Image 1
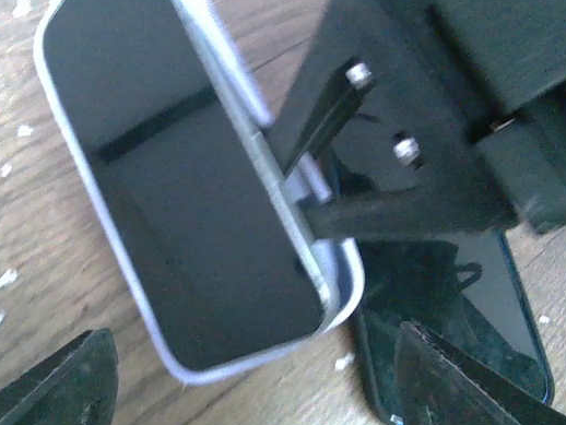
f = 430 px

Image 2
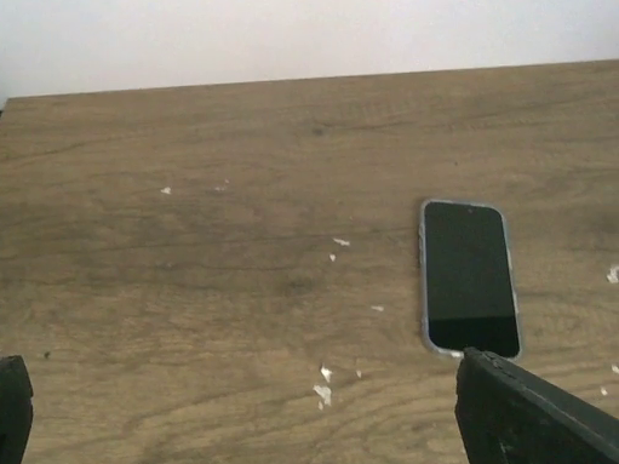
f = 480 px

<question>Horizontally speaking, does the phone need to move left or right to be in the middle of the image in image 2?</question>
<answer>left</answer>
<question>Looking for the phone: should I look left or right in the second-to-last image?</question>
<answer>left</answer>
